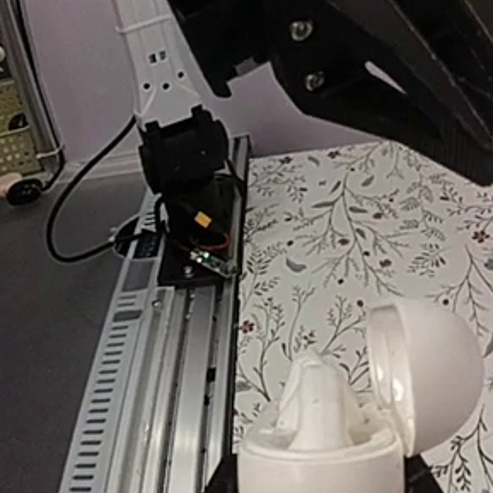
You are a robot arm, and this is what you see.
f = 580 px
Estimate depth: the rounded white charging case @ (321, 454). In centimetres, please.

6.7 centimetres

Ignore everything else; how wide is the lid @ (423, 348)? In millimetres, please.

16 millimetres

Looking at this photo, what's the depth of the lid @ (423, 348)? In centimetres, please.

7.4 centimetres

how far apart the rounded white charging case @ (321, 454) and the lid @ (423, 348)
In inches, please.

0.8 inches

